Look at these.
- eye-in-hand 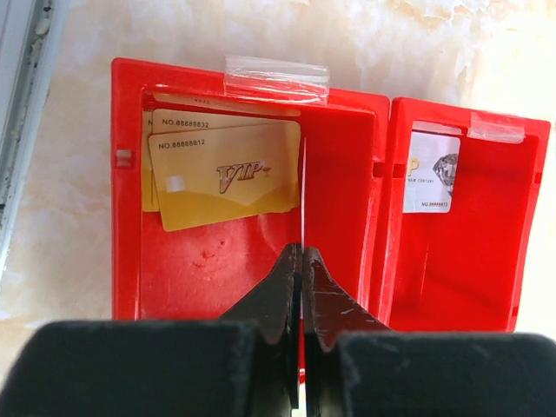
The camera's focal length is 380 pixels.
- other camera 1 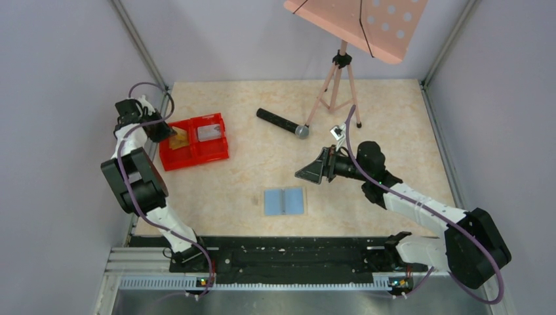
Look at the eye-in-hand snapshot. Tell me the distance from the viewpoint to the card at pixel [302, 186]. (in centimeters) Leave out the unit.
24.0
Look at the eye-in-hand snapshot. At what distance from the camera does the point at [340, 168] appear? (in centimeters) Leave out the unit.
19.9
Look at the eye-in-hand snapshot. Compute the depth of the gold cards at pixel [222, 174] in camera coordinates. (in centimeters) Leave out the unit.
21.9
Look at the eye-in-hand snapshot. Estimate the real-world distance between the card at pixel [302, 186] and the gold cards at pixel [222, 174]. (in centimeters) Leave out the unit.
5.2
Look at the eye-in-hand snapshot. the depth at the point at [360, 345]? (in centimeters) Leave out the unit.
3.2
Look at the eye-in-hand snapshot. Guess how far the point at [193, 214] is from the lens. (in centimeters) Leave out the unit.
21.8
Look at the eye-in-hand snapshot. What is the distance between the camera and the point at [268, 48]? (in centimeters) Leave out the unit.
22.7
